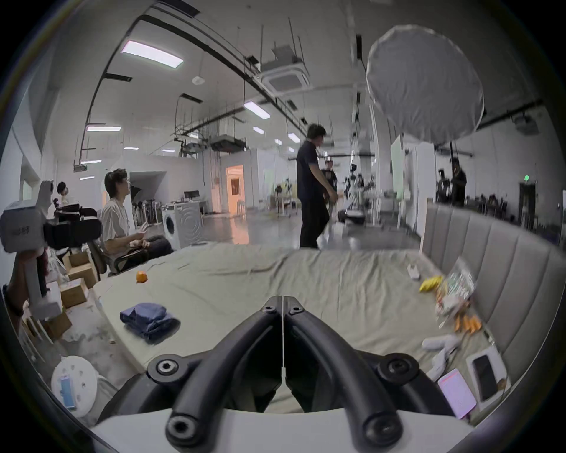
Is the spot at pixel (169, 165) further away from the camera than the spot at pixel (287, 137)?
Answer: no
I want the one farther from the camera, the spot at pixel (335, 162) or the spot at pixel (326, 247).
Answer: the spot at pixel (335, 162)
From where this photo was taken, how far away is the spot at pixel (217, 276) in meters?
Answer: around 0.87 m
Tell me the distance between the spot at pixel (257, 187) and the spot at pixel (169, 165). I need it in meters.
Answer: around 4.37 m
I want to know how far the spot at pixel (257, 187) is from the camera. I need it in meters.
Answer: around 7.40 m
